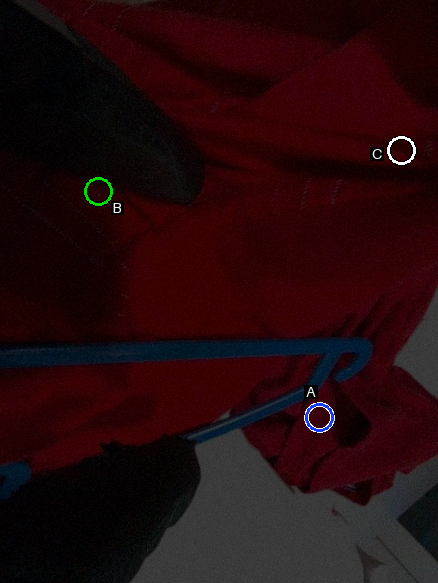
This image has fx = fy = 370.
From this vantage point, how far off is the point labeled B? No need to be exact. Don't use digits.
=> ninety-one millimetres
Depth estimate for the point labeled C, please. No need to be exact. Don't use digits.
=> ninety millimetres
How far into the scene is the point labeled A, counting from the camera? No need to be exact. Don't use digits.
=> two hundred twelve millimetres
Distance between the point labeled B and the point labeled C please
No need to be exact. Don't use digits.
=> seventy-five millimetres
